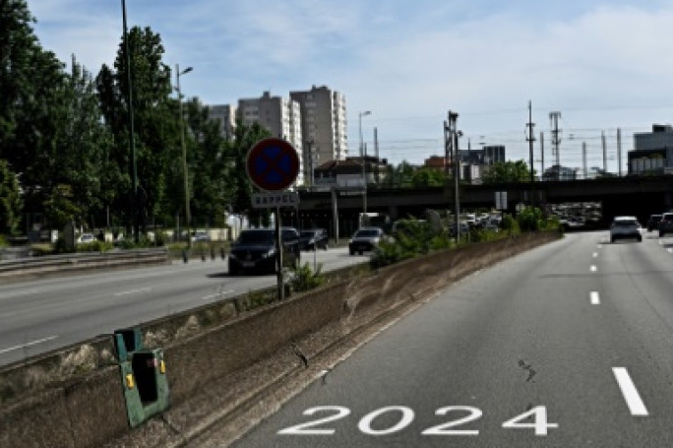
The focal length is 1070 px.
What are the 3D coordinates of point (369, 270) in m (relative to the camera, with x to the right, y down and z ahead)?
(0.65, 0.90, 20.68)

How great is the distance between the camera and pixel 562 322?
1768 cm

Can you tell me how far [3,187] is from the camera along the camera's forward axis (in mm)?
59937

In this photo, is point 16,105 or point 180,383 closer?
point 180,383

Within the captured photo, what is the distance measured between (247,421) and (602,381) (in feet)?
13.0

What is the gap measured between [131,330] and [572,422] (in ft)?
12.3

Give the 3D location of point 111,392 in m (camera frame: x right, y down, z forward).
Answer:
(-1.55, 1.17, 7.60)

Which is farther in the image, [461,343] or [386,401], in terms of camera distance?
[461,343]

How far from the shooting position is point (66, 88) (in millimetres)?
68261

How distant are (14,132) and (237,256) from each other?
32.1 m

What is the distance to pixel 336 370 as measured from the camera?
12955mm

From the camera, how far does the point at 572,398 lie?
10255mm

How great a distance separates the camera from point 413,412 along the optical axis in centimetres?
982

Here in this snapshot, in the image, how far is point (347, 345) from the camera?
15.4 metres

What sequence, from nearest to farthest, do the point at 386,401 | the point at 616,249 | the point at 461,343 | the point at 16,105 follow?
the point at 386,401 → the point at 461,343 → the point at 616,249 → the point at 16,105

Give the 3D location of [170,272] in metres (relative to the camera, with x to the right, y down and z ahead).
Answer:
(-6.35, 1.86, 41.94)

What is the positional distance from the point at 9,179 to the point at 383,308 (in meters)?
46.0

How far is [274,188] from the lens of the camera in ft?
43.3

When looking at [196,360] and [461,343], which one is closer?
[196,360]

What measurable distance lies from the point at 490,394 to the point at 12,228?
55935 mm

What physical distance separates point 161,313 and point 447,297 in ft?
21.6

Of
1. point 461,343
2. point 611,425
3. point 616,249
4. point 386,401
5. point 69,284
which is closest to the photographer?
point 611,425

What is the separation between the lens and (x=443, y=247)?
106ft
